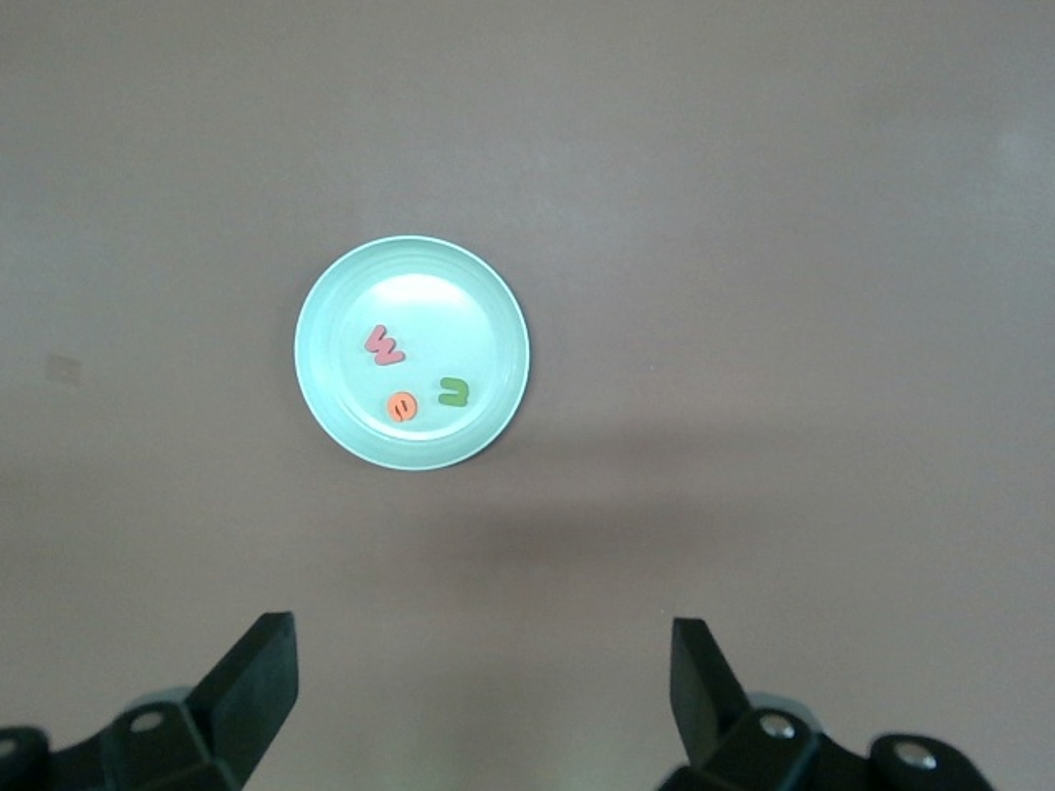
In reality, the blue plate is 0.197m wide.
The camera sees the blue plate at a depth of 0.554m.
